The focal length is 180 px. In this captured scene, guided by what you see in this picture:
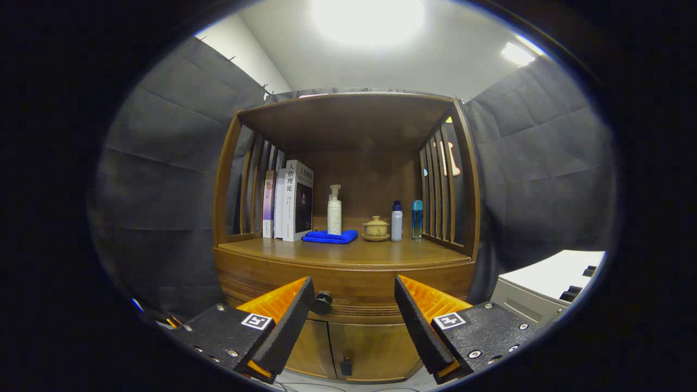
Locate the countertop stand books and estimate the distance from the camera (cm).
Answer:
(291, 201), 48.3 cm

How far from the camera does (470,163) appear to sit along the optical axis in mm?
271

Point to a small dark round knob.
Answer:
(322,302)

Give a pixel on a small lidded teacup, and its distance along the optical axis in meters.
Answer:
(375, 229), 0.518 meters

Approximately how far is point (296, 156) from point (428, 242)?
0.608m

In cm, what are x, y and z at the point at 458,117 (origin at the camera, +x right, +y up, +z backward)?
(22.0, 20.4, -28.3)

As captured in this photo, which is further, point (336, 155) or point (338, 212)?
point (336, 155)

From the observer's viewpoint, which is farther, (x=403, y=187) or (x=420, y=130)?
(x=403, y=187)

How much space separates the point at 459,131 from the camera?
293 mm

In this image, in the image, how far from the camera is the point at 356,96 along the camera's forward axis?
314mm

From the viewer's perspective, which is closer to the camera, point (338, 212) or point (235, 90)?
point (338, 212)

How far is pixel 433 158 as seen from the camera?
47.8 centimetres

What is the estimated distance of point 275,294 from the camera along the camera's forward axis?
0.105 metres

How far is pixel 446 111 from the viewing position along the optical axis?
0.328 m

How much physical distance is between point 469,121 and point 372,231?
54.87 inches

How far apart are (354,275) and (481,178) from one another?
49.63 inches

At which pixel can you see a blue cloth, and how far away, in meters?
(330, 236), 0.488 meters

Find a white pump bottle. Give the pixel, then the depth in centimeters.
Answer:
(334, 211), 54.4 centimeters

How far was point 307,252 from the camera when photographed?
0.356m

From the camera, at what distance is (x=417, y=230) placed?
544 millimetres

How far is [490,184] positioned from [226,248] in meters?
1.428

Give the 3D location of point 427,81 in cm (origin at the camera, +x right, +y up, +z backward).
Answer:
(95.7, 179.6, -162.2)
